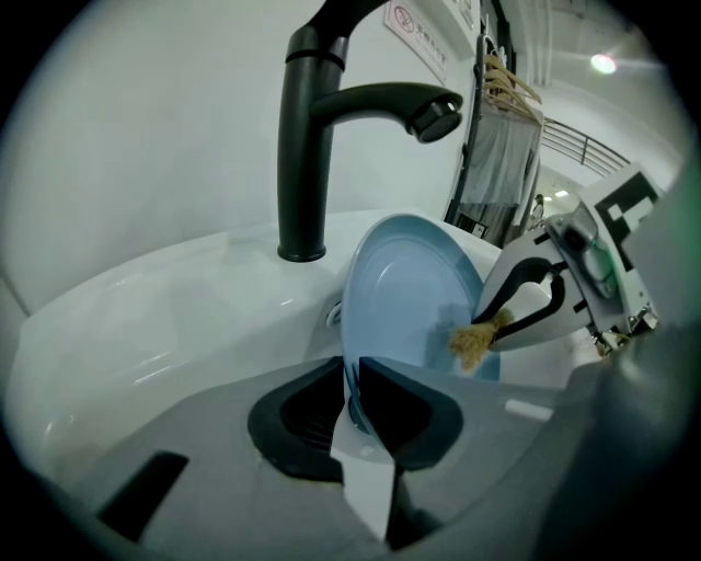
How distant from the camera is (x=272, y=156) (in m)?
0.159

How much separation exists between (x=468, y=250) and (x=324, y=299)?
260mm

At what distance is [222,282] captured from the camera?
10.4 centimetres

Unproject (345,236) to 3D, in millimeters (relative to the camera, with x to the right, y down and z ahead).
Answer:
(-5, -50, 194)

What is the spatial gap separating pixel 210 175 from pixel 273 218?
0.090 meters

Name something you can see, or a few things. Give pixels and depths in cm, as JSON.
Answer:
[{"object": "black tap", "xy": [311, 141], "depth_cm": 8.7}]

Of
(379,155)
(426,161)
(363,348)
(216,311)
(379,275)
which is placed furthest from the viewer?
(426,161)

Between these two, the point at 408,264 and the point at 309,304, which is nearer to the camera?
the point at 309,304

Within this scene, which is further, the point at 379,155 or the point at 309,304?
the point at 379,155

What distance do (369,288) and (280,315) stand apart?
0.072 metres

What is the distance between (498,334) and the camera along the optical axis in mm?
115

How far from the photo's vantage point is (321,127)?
0.082 meters

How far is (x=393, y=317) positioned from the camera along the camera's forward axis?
14.0 centimetres

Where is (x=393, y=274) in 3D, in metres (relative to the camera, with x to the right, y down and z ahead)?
(0.040, -0.003, 0.149)

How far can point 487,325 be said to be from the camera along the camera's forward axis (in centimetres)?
12.4

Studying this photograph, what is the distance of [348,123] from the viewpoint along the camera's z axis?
19.2cm

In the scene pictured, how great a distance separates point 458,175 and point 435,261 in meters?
0.494

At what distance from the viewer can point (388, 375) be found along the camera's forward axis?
7.5cm
